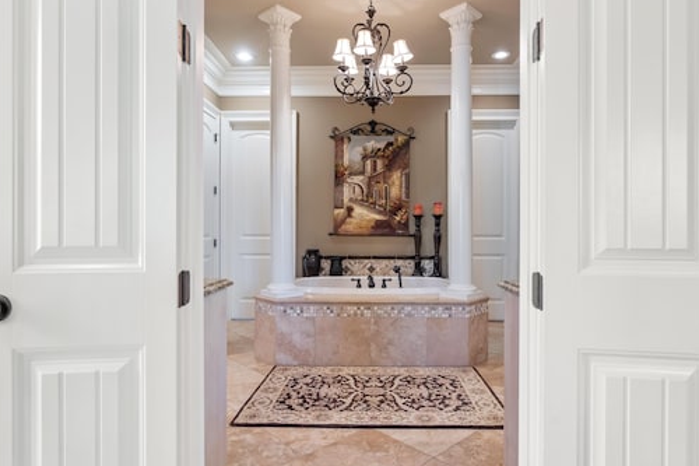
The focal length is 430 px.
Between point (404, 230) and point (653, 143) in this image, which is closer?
point (653, 143)

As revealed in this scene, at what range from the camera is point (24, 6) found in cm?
103

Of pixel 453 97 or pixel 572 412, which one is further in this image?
pixel 453 97

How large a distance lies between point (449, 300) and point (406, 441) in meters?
1.43

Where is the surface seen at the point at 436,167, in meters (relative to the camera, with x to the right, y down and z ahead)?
(1.04, -0.78, 5.05)

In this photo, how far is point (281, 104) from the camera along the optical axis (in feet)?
11.8

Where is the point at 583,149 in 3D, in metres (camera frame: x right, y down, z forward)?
(0.56, -0.20, 1.00)

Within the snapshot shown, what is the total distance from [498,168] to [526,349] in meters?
4.32

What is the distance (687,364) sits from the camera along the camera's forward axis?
96 centimetres

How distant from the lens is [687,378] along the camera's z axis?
96 cm

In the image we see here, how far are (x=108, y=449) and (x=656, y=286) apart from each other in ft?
4.39

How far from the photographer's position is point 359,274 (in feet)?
16.2

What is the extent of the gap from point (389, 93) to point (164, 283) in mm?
2927

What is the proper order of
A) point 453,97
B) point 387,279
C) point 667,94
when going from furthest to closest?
point 387,279 → point 453,97 → point 667,94

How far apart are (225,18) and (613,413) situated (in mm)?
3982

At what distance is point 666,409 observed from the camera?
970 millimetres

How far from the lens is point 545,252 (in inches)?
40.3

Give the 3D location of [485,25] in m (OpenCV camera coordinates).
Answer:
(1.23, -1.86, 3.80)

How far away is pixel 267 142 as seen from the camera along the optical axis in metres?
5.17

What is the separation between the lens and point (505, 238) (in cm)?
510

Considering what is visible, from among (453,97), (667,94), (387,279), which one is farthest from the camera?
(387,279)

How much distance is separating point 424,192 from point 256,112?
220cm

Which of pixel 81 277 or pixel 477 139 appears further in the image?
pixel 477 139
